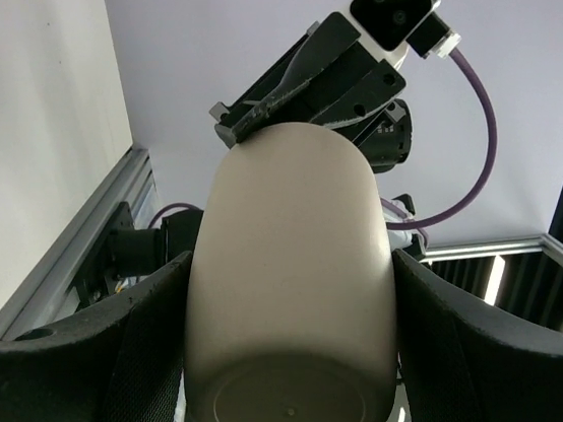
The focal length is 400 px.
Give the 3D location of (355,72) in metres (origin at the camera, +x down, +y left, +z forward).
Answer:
(-0.081, -0.043, 0.229)

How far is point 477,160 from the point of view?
85.3 cm

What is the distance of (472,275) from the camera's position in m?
3.315

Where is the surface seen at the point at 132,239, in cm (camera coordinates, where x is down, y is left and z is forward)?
(3.7, 18.9, 51.2)

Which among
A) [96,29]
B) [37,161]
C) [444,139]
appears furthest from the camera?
[444,139]

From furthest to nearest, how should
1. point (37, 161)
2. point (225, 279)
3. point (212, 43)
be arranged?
point (212, 43), point (37, 161), point (225, 279)

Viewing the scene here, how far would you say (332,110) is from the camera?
0.212m

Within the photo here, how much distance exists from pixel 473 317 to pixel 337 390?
3.8 centimetres

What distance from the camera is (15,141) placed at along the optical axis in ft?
1.119

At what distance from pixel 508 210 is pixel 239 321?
1.000 m

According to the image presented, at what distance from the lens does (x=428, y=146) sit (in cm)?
82.7

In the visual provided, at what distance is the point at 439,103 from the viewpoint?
784mm

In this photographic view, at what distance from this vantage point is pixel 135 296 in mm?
103

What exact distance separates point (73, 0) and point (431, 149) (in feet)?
2.226

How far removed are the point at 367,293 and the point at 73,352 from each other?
0.071 metres

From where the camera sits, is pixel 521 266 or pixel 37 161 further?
pixel 521 266

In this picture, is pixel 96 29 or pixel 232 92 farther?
pixel 232 92

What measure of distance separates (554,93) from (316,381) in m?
0.936

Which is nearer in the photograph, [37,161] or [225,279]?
[225,279]

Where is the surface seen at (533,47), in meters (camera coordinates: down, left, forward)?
(-0.317, -0.486, 0.744)

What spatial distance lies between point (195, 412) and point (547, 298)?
3128mm

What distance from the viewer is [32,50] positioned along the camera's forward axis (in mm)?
377

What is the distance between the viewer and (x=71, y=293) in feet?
1.378
